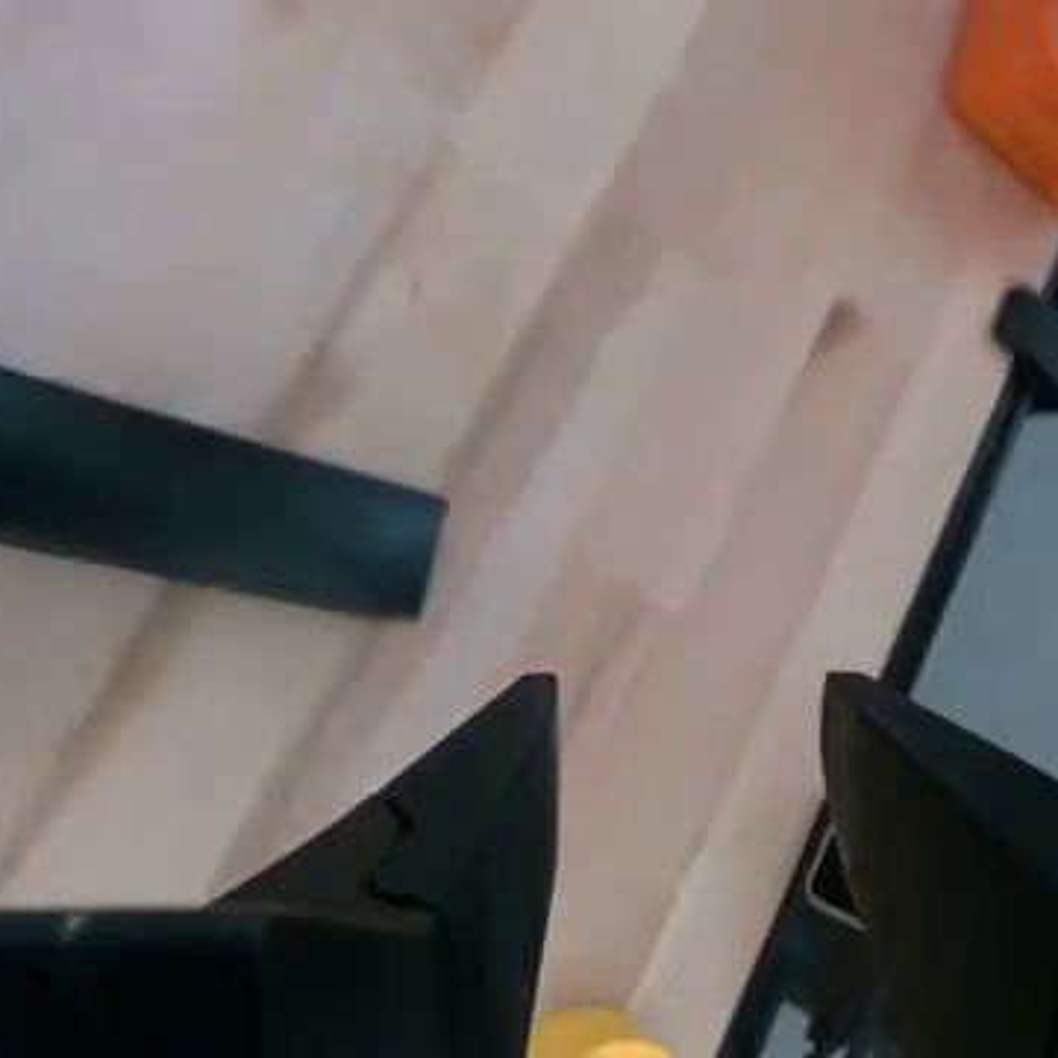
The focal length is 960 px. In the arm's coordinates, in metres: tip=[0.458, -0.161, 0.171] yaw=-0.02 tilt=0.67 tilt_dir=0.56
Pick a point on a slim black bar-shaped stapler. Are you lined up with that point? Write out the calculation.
Slim black bar-shaped stapler: at (36, 468)
Where the gripper would land if it went straight down: (288, 613)
Gap right in the image ~ -0.060 m
Gap up in the image ~ 0.032 m
Image right, in the arm's axes = (cos(yaw), sin(yaw)) = (cos(-0.02), sin(-0.02)) = (1.000, -0.020)
Image up, in the arm's axes = (-sin(yaw), cos(yaw)) = (0.020, 1.000)
Move = gap right * image right + gap up * image up = -0.060 * (1.000, -0.020) + 0.032 * (0.020, 1.000) = (-0.059, 0.033) m
Goal = tip + move = (0.458, -0.161) + (-0.059, 0.033) = (0.399, -0.128) m
Length of the move = sqrt((-0.059)**2 + 0.033**2) = 0.068 m
Lined up (within 0.02 m)? 0.068 >= 0.02, so no
